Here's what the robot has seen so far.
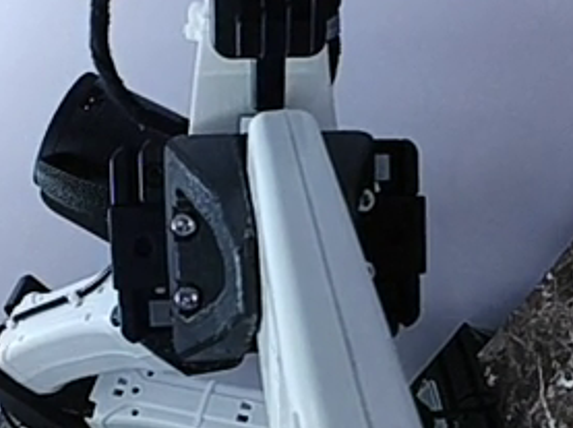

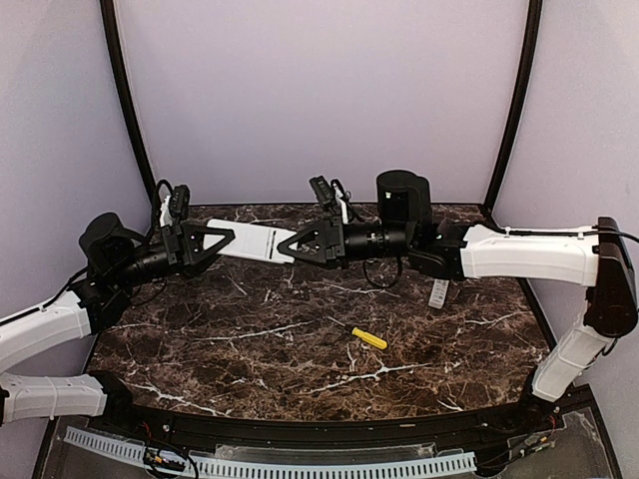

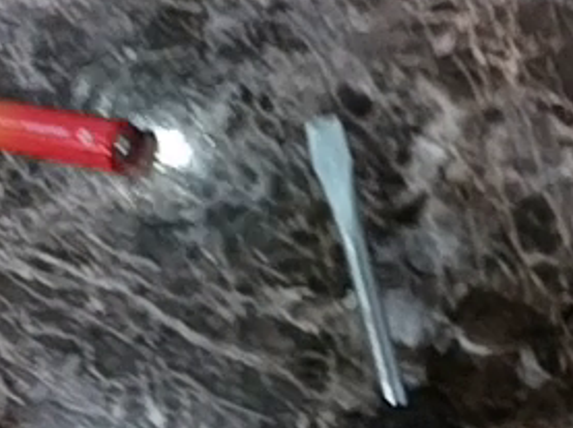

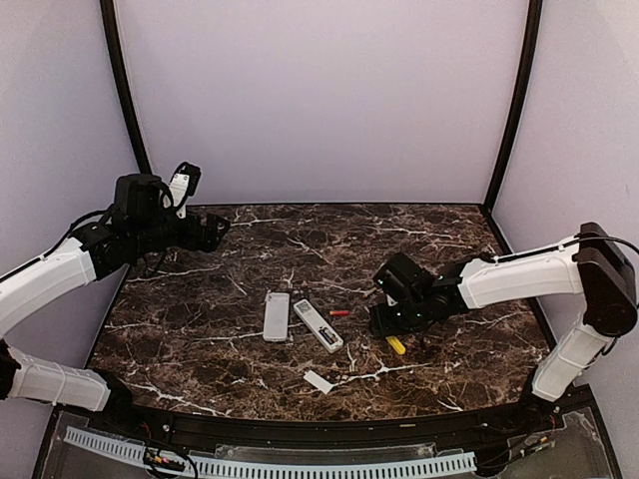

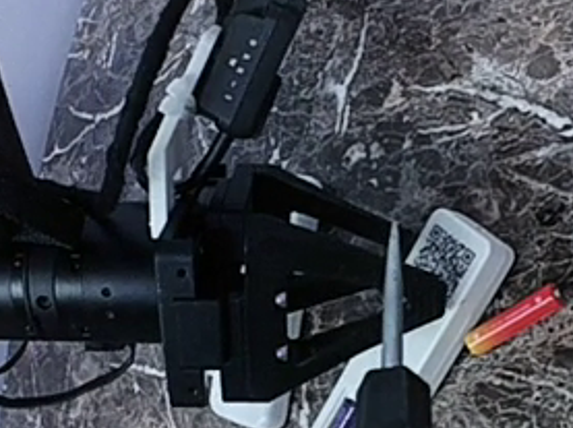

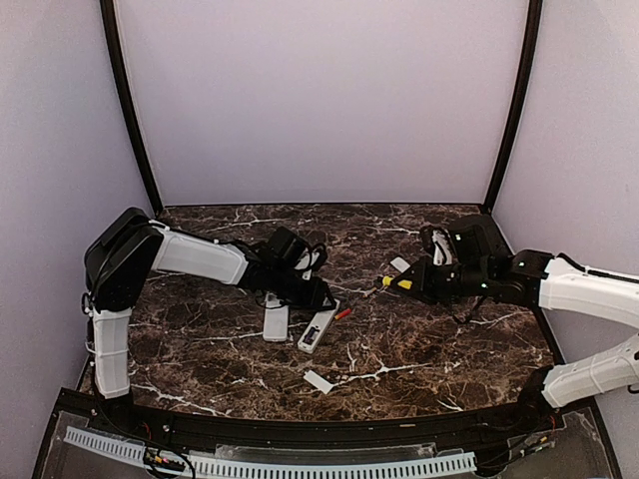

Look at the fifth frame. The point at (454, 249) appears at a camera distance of 27.1 centimeters.
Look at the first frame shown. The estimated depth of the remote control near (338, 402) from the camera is 8.5 centimeters.
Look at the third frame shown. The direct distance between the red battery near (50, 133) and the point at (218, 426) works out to 6.5 centimeters.
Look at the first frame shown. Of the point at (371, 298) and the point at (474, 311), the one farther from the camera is the point at (474, 311).
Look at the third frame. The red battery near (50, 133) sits 13.4 centimeters from the camera.
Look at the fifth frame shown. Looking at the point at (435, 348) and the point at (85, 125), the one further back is the point at (85, 125).
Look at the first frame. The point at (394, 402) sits 8.5 centimeters from the camera.
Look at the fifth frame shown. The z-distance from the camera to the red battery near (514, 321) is 25.5 centimeters.
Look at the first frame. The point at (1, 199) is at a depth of 65.3 centimeters.
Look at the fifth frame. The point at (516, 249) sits 27.3 centimeters from the camera.
